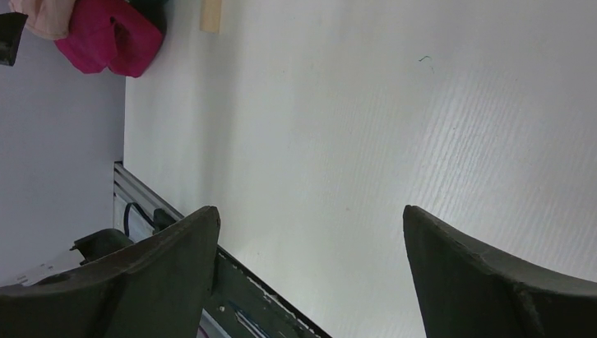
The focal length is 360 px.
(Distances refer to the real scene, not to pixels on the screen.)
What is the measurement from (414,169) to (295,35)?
196 mm

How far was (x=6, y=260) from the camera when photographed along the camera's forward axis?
714 mm

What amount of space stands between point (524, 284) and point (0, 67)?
0.79 m

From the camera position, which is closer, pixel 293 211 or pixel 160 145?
pixel 293 211

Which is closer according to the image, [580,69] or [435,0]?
[580,69]

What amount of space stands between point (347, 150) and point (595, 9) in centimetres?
21.2

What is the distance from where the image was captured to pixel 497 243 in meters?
0.26

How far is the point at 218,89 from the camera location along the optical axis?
49.6cm

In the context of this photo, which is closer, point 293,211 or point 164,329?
point 164,329

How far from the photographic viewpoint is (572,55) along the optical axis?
0.22 meters

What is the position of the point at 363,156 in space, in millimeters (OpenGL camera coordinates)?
(63, 12, -341)

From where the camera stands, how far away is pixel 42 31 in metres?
0.51

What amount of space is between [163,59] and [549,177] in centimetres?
56.6

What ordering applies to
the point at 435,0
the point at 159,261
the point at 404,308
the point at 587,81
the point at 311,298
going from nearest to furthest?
the point at 159,261, the point at 587,81, the point at 435,0, the point at 404,308, the point at 311,298

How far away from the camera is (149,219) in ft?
2.20

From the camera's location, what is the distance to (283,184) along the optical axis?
0.42 m

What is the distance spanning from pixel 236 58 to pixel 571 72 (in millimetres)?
360

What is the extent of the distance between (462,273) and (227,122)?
435 mm

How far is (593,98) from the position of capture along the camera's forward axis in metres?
0.22

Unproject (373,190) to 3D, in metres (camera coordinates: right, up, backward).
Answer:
(0.072, -0.020, -0.336)

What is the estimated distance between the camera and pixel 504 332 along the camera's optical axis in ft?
0.22

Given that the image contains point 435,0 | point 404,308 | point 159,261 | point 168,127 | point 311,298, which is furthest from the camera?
point 168,127

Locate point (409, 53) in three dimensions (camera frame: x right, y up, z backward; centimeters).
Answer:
(9.4, 9.8, -29.8)
